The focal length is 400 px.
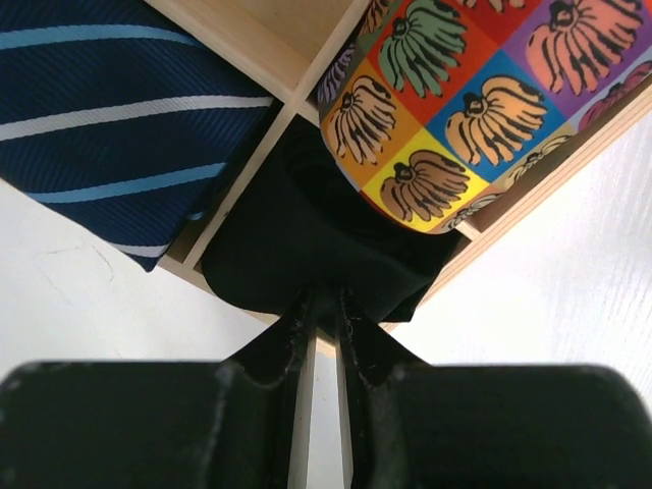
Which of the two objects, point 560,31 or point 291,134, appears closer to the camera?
point 560,31

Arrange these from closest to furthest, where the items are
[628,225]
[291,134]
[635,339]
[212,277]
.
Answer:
[291,134] → [212,277] → [628,225] → [635,339]

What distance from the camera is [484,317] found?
0.761ft

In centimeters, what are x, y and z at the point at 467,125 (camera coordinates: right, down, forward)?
(2.8, -2.4, 8.0)

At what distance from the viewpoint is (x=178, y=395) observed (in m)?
0.033

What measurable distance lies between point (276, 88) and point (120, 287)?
0.175m

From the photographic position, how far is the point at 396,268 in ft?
0.415

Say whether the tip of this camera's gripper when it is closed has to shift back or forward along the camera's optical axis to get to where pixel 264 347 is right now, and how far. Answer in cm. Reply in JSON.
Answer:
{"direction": "back", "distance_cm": 6.1}

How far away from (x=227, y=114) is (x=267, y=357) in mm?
62

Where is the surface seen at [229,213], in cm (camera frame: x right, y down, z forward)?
(-3.3, -1.1, 13.3)

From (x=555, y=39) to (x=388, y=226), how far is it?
0.068 metres

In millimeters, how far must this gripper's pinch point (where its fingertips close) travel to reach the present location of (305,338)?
51

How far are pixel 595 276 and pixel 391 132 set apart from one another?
185 mm

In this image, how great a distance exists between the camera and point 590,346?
0.242 m

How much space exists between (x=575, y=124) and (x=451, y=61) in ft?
0.103

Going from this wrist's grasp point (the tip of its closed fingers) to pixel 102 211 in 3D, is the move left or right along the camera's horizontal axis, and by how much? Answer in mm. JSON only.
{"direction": "left", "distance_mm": 56}

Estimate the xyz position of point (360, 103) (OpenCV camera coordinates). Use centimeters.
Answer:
(0.7, -3.2, 8.9)

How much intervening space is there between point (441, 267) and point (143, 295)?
0.179m

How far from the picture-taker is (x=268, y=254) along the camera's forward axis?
0.131m

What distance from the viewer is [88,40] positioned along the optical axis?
0.295 feet

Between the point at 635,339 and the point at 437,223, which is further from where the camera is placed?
the point at 635,339

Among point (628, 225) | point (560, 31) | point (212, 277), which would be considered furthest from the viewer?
point (628, 225)

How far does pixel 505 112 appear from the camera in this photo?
0.254ft

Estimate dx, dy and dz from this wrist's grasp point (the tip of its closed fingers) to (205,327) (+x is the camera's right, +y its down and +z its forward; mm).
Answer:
(-76, 32, 98)

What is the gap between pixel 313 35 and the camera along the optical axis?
0.475 ft

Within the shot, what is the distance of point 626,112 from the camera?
107 millimetres

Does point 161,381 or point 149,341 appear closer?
point 161,381
